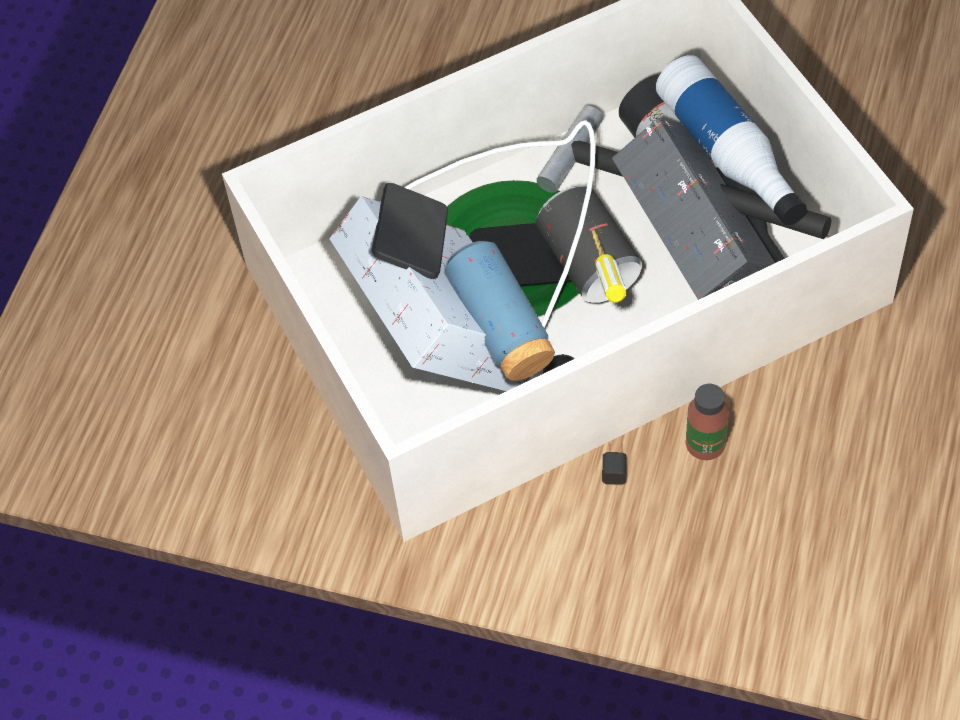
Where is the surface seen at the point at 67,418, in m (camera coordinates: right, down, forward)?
(-0.447, 0.063, 2.106)

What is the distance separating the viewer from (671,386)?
2028 mm

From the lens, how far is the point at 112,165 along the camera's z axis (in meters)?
2.293

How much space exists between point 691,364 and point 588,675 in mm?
752

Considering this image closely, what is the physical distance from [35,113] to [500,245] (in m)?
1.333

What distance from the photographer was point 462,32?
7.795ft

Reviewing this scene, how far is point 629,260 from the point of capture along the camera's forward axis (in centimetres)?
205.1

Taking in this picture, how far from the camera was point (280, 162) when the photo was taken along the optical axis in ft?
6.800

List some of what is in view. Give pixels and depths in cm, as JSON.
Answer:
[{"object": "bottle", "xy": [727, 133], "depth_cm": 207.1}]

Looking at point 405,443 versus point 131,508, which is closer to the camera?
point 405,443

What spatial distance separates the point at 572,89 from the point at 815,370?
0.431 m

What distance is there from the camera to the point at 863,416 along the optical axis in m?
2.054

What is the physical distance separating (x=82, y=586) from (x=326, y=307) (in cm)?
79.5

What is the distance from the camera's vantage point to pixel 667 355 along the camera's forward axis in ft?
6.469

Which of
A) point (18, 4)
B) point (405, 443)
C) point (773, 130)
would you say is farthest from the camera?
point (18, 4)

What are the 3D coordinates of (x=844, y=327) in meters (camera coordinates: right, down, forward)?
(0.396, -0.035, 2.116)

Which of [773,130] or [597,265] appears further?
[773,130]

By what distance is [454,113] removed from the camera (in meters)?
2.153
